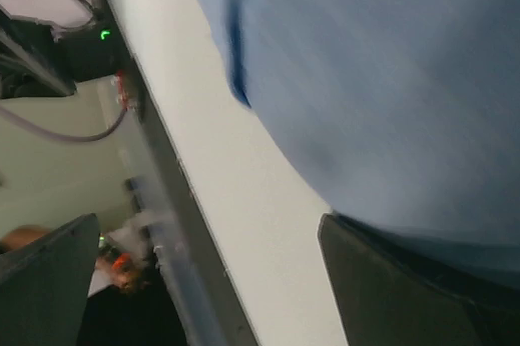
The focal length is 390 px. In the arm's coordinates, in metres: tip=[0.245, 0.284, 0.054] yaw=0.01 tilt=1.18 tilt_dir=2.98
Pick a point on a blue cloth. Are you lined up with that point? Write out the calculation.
Blue cloth: at (376, 50)
Spot straight below the gripper: (303, 181)
Gap right in the picture ≈ 0.024 m
Gap up in the picture ≈ 0.069 m
Picture right, in the arm's axes = (cos(yaw), sin(yaw)) = (cos(0.01), sin(0.01)) = (1.000, 0.010)
Picture up, in the arm's axes = (-sin(yaw), cos(yaw)) = (-0.010, 1.000)
Move = gap right × picture right + gap up × picture up = 0.024 × (1.000, 0.010) + 0.069 × (-0.010, 1.000) = (0.023, 0.069) m
Target = tip + move = (0.245, 0.284) + (0.023, 0.069) = (0.268, 0.353) m
Distance to move = √(0.023² + 0.069²) = 0.073 m
Lined up (within 0.02 m)? 0.073 ≥ 0.02, so no
